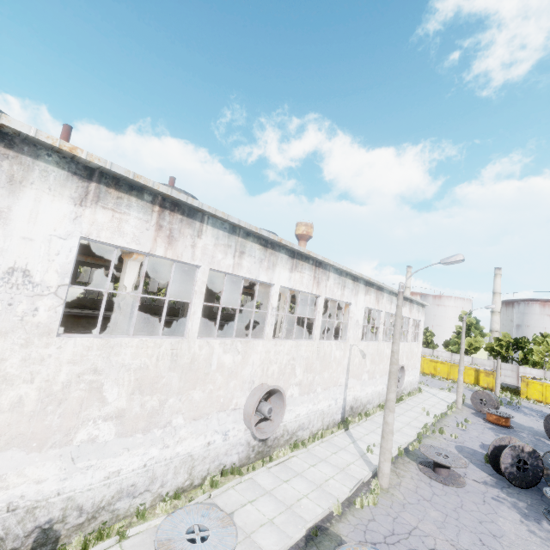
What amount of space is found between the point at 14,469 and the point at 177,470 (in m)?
4.68

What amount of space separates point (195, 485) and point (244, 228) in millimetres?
9801

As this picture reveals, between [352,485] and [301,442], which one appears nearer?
[352,485]

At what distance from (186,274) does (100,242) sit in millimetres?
22500

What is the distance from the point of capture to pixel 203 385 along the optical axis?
10.2 m

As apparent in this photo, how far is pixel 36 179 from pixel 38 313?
3205mm

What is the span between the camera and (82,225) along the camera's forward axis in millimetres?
7258

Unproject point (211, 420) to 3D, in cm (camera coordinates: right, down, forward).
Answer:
(-241, 557, 1051)

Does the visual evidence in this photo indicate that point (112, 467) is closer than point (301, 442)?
Yes

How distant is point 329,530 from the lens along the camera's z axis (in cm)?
904

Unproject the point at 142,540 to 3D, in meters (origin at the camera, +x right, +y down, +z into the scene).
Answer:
(-3.70, 7.42, 7.67)

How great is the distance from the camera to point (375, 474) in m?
12.8

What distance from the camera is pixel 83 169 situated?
723 centimetres

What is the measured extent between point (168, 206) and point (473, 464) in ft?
66.8

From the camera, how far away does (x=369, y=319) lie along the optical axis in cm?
6169

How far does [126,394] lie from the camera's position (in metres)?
8.20

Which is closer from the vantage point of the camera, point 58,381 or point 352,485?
point 58,381

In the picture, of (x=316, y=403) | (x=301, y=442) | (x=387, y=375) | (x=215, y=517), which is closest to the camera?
(x=215, y=517)

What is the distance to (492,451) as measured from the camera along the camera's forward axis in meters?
14.5

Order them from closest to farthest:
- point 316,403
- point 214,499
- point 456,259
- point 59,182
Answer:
point 59,182, point 214,499, point 456,259, point 316,403

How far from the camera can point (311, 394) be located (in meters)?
15.5

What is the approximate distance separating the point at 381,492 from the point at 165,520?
8.79 m

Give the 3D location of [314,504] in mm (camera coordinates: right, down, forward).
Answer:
(1476, 8490, 10156)
